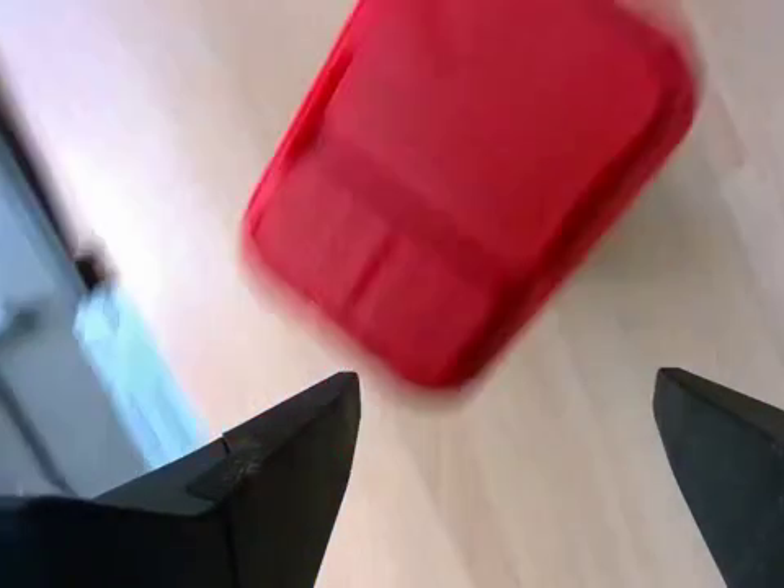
<question>I want to know the distance between the gripper fingertips and the red square tin at (466, 170). A rough figure will do.</question>
<answer>Around 2 in, I'd say.</answer>
